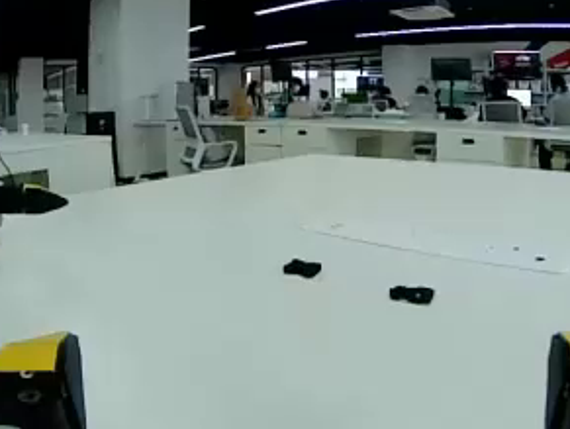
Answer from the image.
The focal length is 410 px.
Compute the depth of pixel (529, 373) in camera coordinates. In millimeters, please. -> That's 188 millimeters.
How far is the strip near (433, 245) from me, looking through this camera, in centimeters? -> I'd say 39.8 centimeters.
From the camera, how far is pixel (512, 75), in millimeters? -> Pixel (512, 75) sits about 4142 millimeters away.
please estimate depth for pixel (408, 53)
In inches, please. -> I'd estimate 179.1 inches.
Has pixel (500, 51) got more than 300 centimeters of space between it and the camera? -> yes
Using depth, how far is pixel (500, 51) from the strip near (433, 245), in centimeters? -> It comes to 490.5 centimeters.
